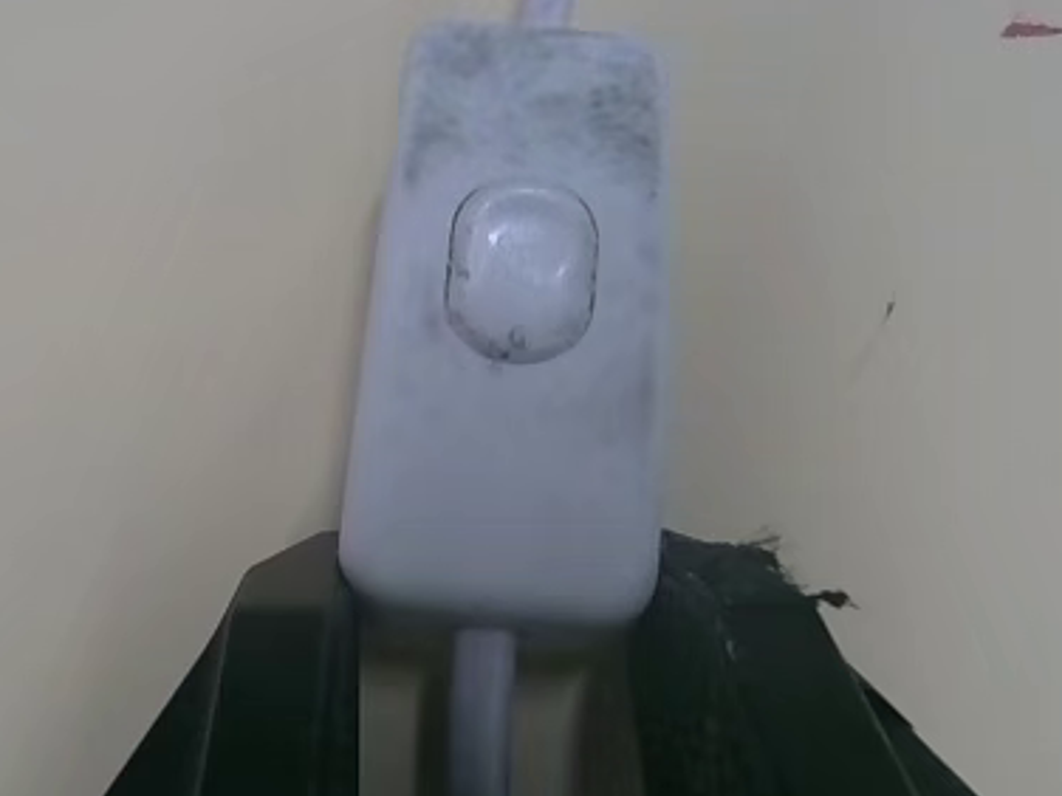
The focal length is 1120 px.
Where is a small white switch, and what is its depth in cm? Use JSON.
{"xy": [512, 348], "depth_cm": 8.5}
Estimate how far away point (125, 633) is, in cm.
10.4
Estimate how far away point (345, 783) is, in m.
0.069
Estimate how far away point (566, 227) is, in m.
0.087
